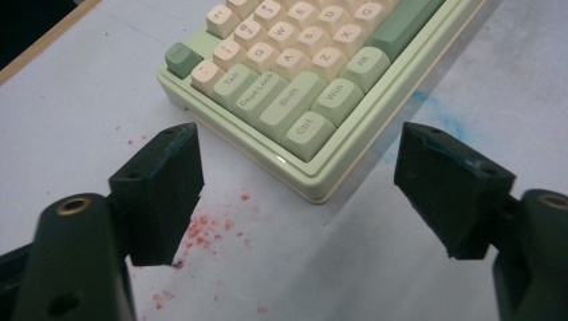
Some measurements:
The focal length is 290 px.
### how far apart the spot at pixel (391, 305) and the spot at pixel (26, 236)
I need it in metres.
0.236 metres

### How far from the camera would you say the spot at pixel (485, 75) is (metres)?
0.154 metres

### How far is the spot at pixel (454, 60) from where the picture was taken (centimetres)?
16.4 centimetres

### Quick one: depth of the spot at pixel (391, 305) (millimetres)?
119 millimetres

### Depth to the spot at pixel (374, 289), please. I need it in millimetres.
124 millimetres

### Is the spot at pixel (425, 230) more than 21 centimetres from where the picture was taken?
No

